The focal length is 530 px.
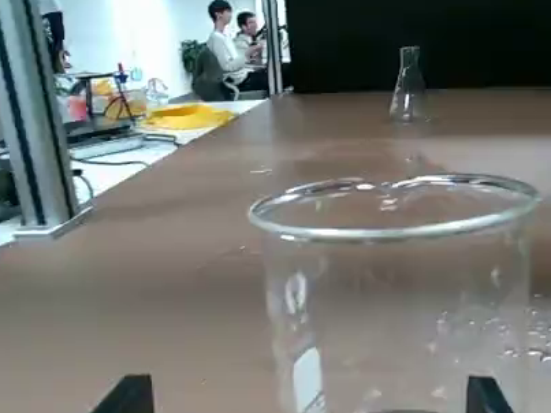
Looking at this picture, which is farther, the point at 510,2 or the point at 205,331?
the point at 510,2

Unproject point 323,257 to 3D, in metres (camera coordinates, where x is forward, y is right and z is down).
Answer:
(0.284, 0.026, 0.028)

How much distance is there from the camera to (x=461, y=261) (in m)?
0.32

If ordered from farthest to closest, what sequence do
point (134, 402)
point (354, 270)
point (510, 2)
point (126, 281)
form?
1. point (510, 2)
2. point (126, 281)
3. point (354, 270)
4. point (134, 402)

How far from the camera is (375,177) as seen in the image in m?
0.66

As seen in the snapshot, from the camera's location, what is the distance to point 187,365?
1.018 feet

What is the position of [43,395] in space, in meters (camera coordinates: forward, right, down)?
(0.299, -0.123, 0.102)

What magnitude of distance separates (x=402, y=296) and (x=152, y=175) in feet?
1.79

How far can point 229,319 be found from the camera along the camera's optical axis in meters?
0.36

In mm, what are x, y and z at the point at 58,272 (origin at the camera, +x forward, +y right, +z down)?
(462, -178, 55)

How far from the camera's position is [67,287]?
432 millimetres

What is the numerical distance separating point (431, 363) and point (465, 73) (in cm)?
148.1

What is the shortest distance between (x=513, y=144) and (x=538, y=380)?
1.962 feet

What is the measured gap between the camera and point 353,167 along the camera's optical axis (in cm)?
71.9

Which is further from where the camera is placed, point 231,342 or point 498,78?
point 498,78

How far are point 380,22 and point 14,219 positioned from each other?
49.95 inches

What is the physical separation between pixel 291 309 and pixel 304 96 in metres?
1.38

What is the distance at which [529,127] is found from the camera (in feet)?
2.89

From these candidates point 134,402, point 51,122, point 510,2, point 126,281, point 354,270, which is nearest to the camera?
point 134,402

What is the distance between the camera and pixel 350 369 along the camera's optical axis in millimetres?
258

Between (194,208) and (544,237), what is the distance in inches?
14.26

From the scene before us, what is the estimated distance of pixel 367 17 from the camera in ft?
5.19

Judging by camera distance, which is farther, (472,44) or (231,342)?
(472,44)
